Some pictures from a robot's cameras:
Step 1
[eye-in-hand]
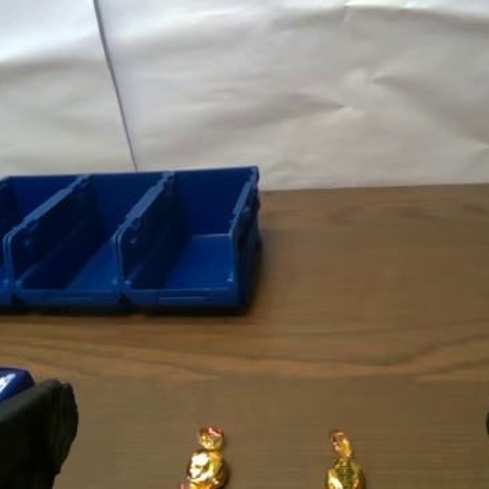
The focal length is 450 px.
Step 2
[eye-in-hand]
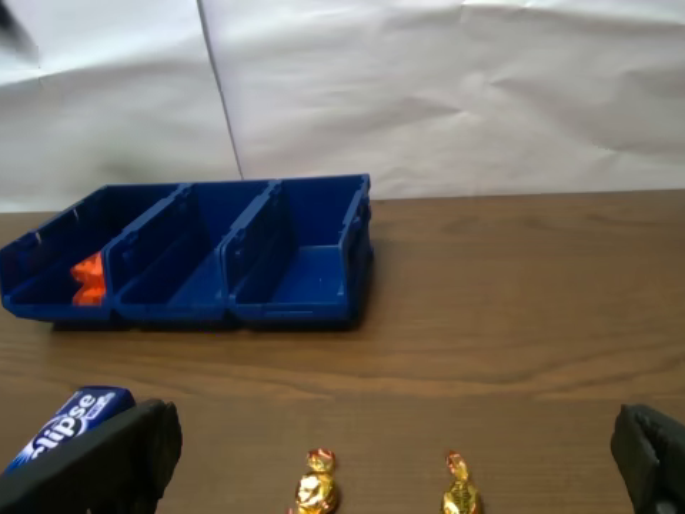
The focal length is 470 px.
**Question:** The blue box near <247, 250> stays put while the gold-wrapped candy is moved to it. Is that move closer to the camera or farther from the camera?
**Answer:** farther

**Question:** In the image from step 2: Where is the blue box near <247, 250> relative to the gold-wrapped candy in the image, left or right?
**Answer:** left

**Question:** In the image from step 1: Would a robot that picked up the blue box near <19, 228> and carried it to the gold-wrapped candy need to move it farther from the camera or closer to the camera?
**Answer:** closer

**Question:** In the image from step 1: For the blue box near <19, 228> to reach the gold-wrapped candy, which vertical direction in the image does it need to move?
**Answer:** down

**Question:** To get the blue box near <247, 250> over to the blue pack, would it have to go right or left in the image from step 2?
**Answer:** left

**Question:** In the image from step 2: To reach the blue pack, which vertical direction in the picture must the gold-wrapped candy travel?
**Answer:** up

